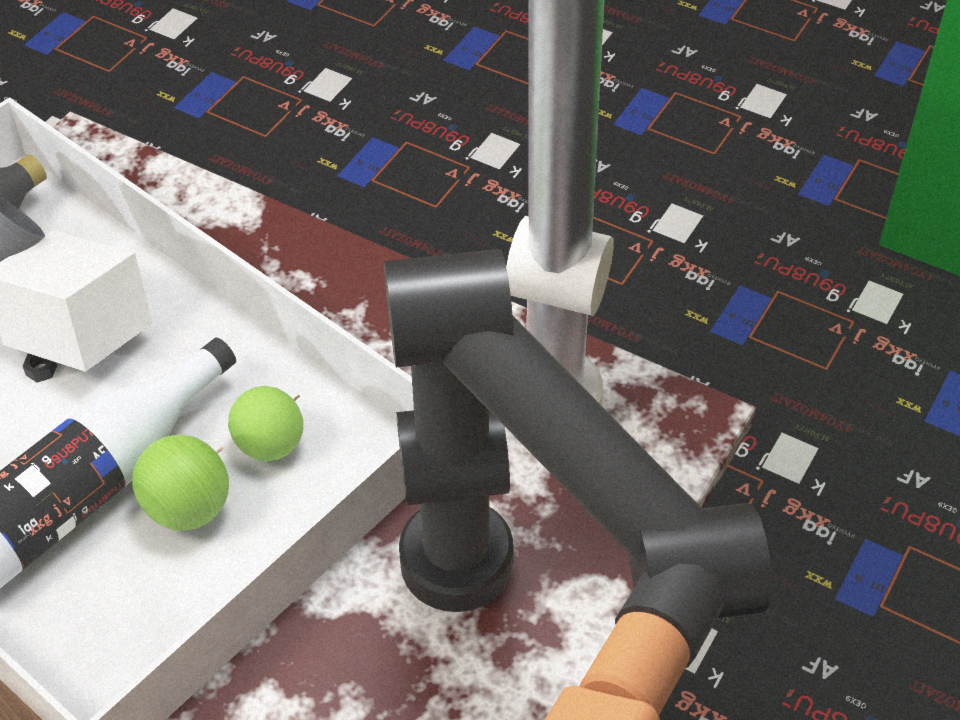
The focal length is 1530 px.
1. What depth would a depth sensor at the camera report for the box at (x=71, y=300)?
From the viewpoint of this photo, the box at (x=71, y=300) is 1.33 m away.
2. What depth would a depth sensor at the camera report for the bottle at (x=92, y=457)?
From the viewpoint of this photo, the bottle at (x=92, y=457) is 1.27 m away.
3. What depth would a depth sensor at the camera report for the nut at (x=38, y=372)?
From the viewpoint of this photo, the nut at (x=38, y=372) is 1.40 m away.
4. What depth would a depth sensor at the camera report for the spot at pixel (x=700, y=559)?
From the viewpoint of this photo, the spot at pixel (x=700, y=559) is 0.97 m away.
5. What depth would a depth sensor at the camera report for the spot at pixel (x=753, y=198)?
From the viewpoint of this photo, the spot at pixel (x=753, y=198) is 2.42 m away.
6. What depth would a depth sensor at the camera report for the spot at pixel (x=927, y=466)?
From the viewpoint of this photo, the spot at pixel (x=927, y=466) is 2.09 m away.
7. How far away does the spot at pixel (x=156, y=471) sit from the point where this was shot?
The estimated depth of the spot at pixel (x=156, y=471) from the camera is 1.25 m.
